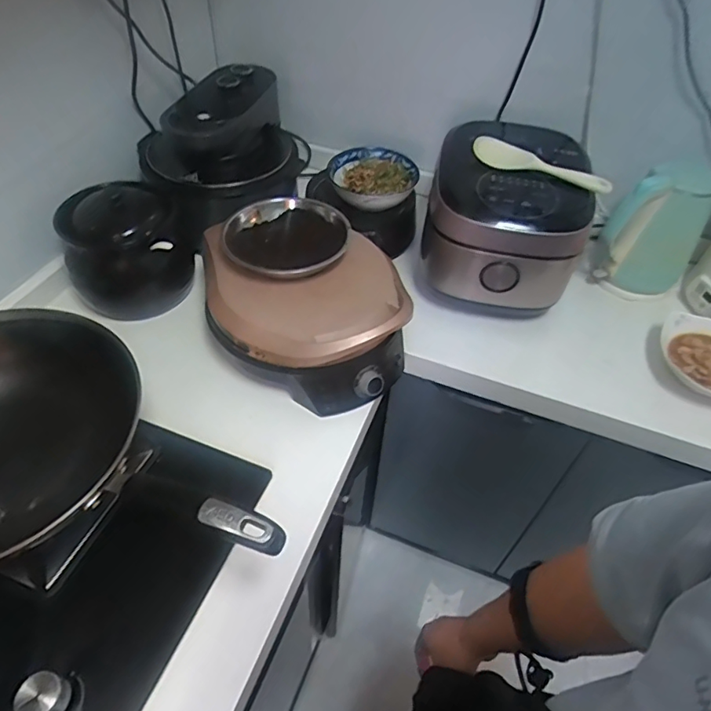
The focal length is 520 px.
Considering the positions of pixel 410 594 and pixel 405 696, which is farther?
pixel 410 594

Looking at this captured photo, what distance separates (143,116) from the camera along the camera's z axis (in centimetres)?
93.4

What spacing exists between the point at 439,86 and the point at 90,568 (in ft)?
3.490

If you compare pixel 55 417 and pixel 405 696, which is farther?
pixel 405 696

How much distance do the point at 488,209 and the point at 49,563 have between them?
28.62 inches

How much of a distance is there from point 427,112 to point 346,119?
0.895ft

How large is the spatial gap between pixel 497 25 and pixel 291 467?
0.825m

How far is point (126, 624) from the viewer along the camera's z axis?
0.592m

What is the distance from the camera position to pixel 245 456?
0.700 m

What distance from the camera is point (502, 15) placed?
2.883 ft

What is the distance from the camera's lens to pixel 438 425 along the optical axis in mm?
1028

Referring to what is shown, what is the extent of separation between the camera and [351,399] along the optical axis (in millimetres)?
760

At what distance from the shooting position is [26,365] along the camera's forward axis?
606 millimetres

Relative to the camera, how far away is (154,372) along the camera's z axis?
31.59 inches

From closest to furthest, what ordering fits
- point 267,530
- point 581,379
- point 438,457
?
point 267,530, point 581,379, point 438,457

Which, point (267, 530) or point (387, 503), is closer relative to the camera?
point (267, 530)

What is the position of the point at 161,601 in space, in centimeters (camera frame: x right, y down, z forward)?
(-22.8, 28.9, 60.7)

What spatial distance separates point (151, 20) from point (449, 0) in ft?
1.814

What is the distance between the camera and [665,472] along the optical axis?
0.849m

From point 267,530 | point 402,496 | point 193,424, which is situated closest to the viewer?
point 267,530

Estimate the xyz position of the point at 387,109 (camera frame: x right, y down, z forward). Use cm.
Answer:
(7.6, -58.7, 123.3)

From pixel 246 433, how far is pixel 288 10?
43.43 inches

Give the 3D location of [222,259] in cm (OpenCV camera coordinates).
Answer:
(-19.3, -14.0, 75.1)
